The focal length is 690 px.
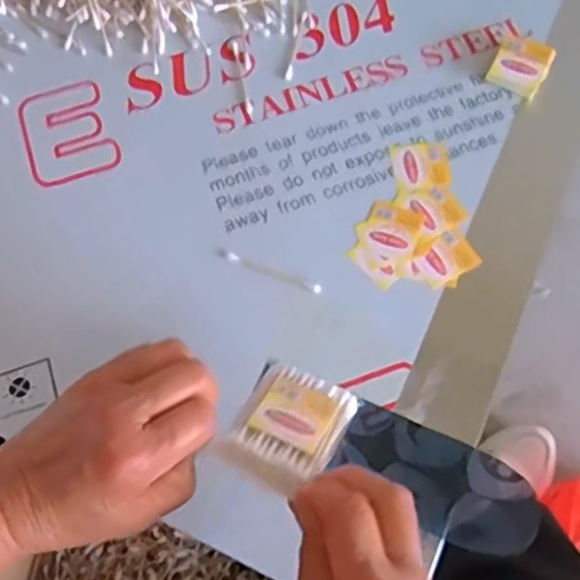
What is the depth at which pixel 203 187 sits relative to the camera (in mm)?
525

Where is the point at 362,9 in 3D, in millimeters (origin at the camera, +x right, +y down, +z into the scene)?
(63, -242, 589)

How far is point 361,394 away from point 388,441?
3.4 centimetres

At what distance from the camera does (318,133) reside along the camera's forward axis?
0.544 metres

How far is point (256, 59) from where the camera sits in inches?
22.48

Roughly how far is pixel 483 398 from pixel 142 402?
23.7 cm

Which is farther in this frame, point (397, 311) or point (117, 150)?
point (117, 150)

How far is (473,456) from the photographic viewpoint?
1.466ft

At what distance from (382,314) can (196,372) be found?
18.4 centimetres

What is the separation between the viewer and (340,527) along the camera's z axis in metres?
0.307

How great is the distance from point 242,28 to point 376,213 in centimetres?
20.7

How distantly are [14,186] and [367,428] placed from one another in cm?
32.2

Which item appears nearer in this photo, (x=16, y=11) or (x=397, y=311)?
(x=397, y=311)

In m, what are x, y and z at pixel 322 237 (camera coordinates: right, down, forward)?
(0.024, -0.039, 0.509)

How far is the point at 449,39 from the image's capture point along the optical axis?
1.889 ft

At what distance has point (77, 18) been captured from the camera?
1.874 ft

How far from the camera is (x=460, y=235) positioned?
0.504 m

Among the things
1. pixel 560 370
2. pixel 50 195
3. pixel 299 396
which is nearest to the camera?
pixel 299 396

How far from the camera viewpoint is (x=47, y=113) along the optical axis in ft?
1.819

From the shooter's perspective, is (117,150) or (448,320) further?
(117,150)

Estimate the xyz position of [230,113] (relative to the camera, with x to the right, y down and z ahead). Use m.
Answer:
(-0.048, -0.143, 0.552)

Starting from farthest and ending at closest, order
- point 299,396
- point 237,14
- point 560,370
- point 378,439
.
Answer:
point 560,370 > point 237,14 > point 378,439 > point 299,396

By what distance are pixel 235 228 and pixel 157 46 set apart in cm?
18.6
